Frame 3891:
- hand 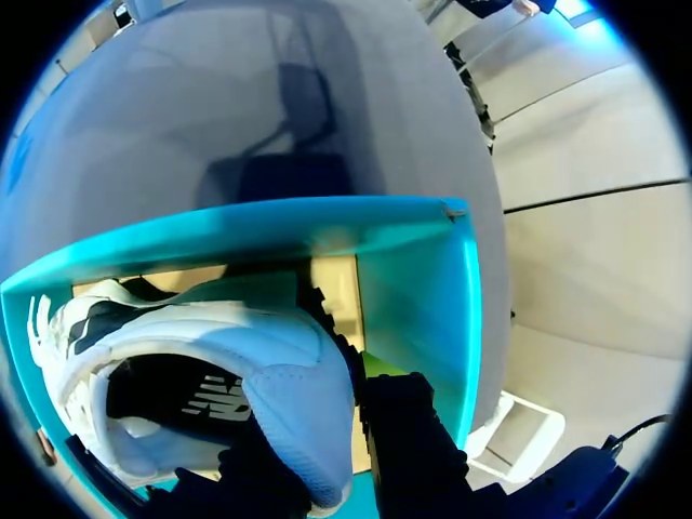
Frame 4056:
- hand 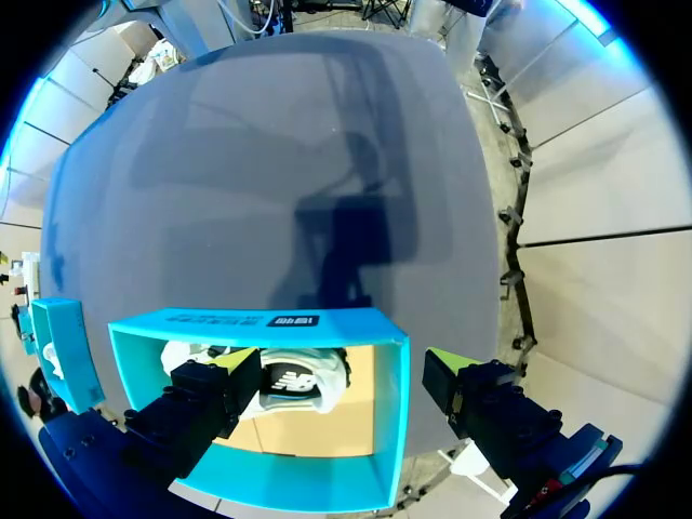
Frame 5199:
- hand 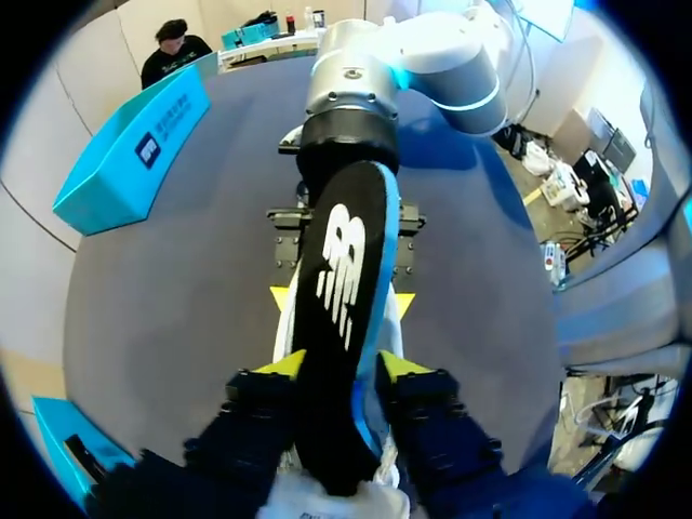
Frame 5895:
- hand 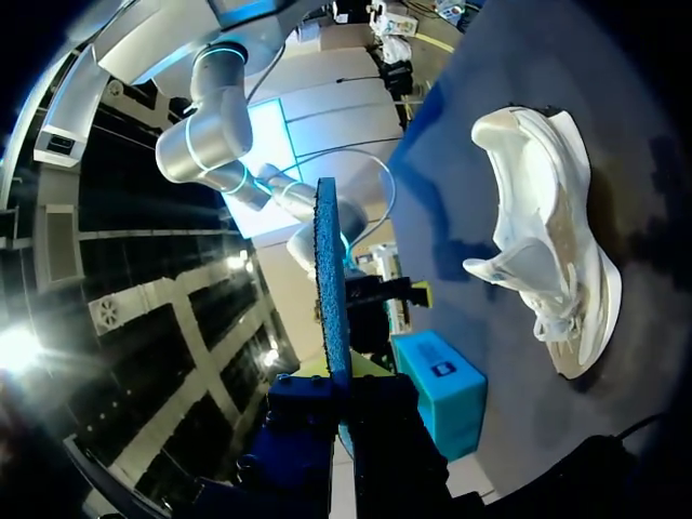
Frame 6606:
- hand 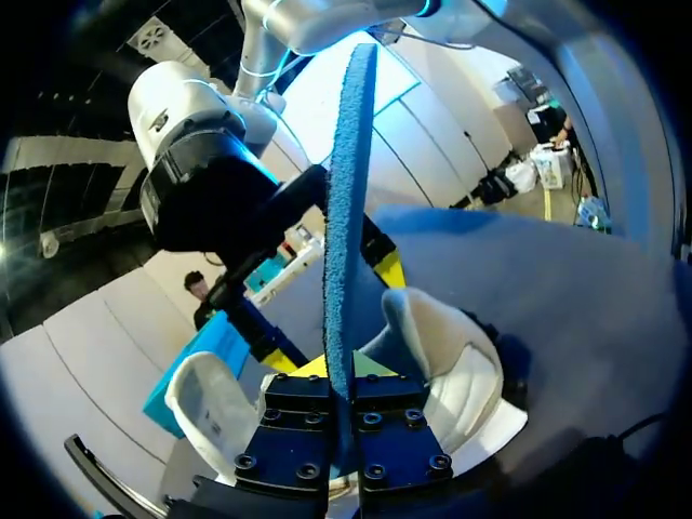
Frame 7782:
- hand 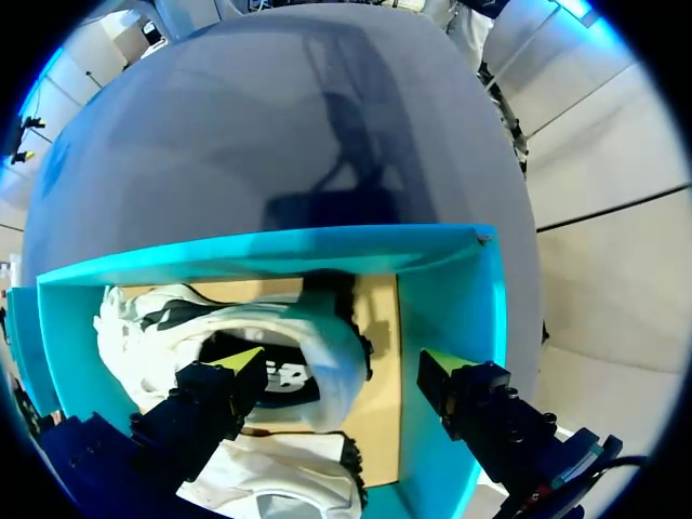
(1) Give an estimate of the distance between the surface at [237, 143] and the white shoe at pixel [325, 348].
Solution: 0.247 m
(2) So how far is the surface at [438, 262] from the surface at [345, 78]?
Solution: 0.287 m
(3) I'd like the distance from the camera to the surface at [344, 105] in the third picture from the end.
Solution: 1.933 m
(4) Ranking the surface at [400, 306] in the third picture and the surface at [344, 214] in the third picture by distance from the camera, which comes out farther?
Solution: the surface at [400, 306] in the third picture
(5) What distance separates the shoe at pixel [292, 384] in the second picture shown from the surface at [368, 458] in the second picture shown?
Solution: 0.236 m
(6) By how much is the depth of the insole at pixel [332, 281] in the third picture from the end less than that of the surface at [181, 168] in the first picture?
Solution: 0.096 m
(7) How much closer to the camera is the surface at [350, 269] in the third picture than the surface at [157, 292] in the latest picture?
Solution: 0.064 m
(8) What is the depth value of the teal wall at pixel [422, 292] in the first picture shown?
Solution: 0.108 m
